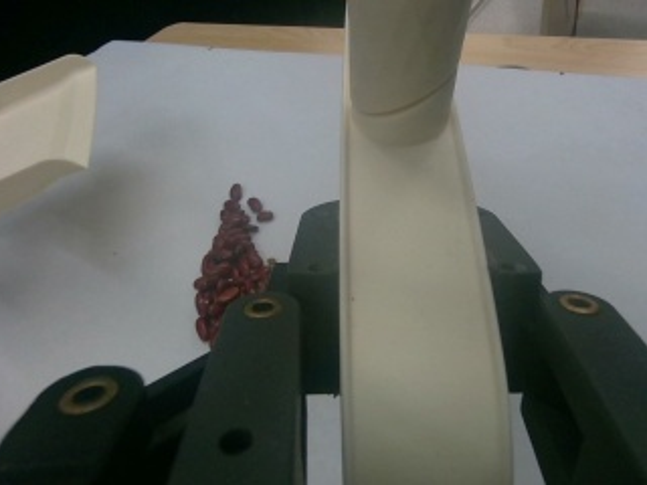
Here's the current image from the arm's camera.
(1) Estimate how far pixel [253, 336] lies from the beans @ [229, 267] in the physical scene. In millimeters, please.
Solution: 217
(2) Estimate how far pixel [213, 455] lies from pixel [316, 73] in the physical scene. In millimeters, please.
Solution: 430
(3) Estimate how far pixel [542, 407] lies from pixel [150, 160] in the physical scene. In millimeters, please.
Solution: 394
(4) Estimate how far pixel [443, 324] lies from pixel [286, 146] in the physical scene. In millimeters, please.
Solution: 311
